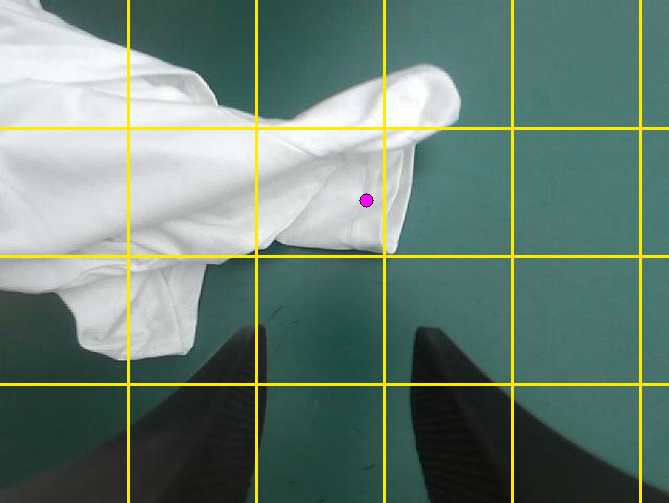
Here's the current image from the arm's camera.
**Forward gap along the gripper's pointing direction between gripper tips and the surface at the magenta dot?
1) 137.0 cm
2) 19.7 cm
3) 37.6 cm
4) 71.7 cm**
2

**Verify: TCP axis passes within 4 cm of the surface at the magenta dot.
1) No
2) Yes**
2

